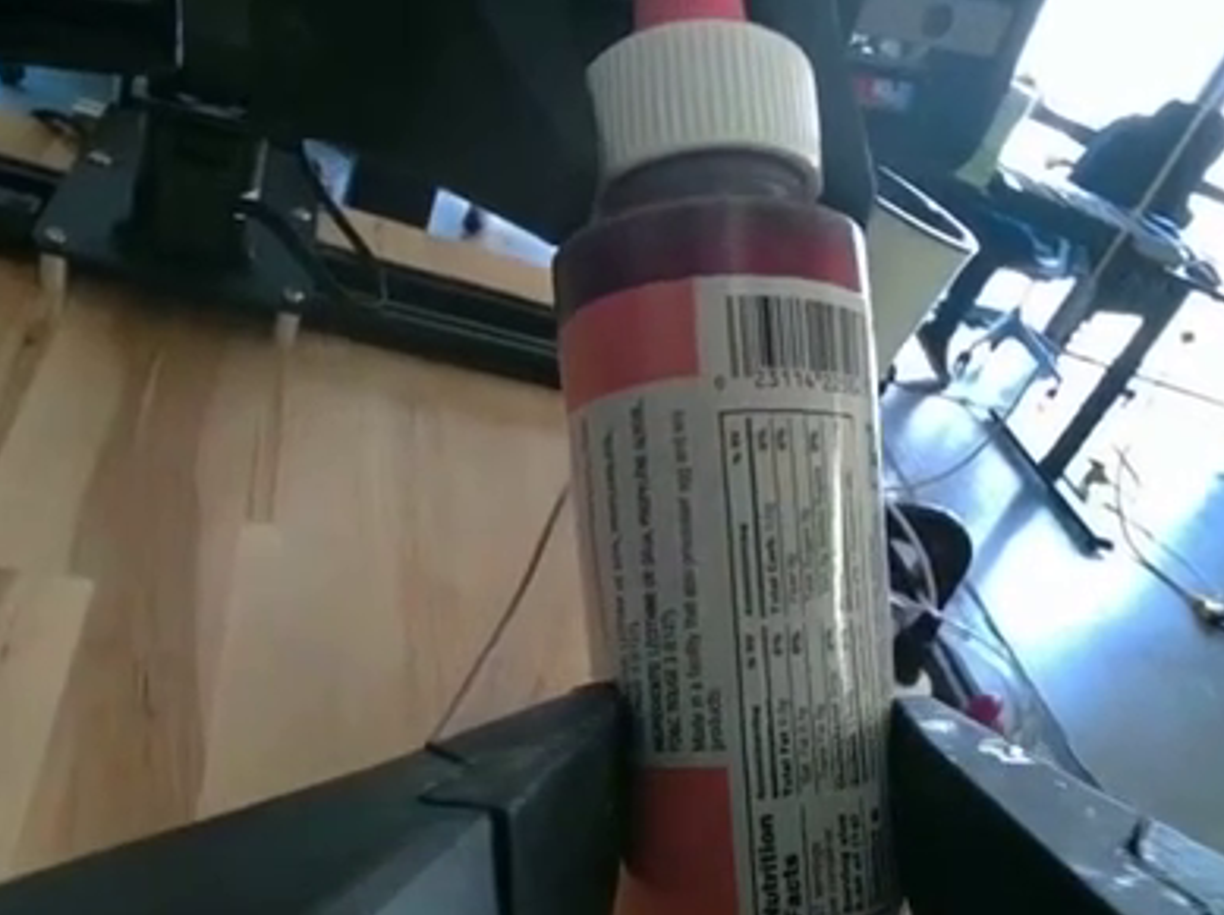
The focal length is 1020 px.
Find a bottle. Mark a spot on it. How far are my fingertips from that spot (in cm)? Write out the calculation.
Where the fingertips would meet: pixel (769, 734), depth ~ 10.9 cm
Bottle: pixel (709, 275), depth ~ 9.7 cm
Forward = object depth - fingertip depth = 9.7 - 10.9 = -1.2 cm
Right of the fingertips ~ -0.7 cm
Down from the fingertips ~ -4.6 cm
Distance = sqrt(forward**2 + right**2 + down**2) = sqrt((-1.2)**2 + (-0.7)**2 + (-4.6)**2) = 4.8 cm
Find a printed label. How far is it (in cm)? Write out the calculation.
Location: (725, 451)
Edge pixels: (591, 631), (886, 607)
Size in the image = sqrt((886 - 591)**2 + (631 - 607)**2) = 296 px
True size ~ 3.0 cm
Depth = focal length * true size / size in the image = 1020 * 3.0 / 296 = 10.3 cm
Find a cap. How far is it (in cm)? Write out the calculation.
Location: (703, 86)
Edge pixels: (594, 94), (817, 108)
Size in the image = sqrt((817 - 594)**2 + (108 - 94)**2) = 223 px
True size ~ 2.3 cm
Depth = focal length * true size / size in the image = 1020 * 2.3 / 223 = 10.5 cm
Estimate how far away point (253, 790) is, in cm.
31.6
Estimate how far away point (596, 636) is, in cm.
10.5
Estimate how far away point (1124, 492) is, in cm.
339.5
